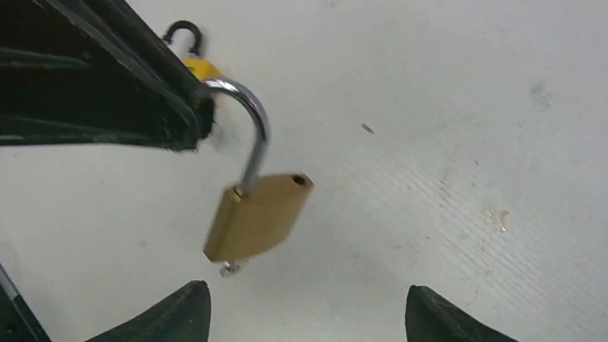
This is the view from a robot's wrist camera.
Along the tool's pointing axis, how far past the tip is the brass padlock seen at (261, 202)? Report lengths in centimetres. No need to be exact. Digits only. 4
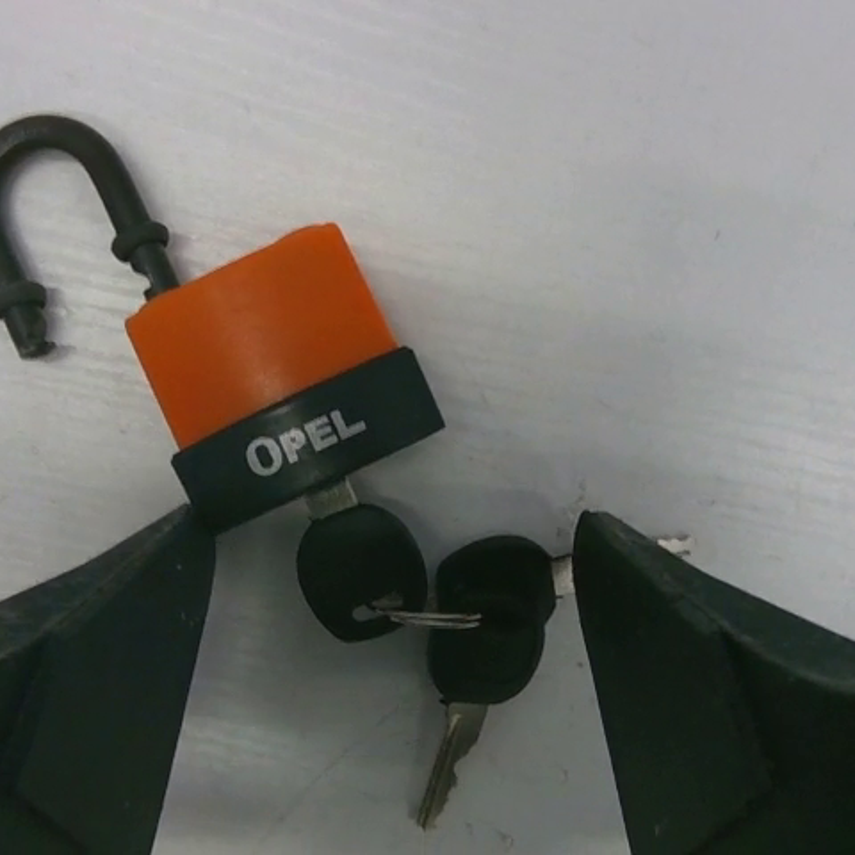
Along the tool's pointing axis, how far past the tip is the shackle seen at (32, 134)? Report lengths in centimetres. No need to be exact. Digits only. 4
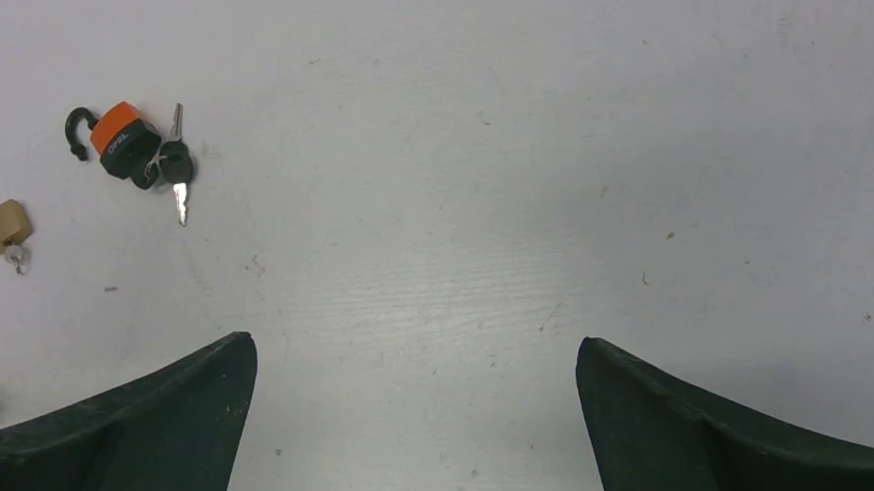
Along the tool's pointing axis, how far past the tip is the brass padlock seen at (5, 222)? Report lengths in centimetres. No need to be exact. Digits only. 23
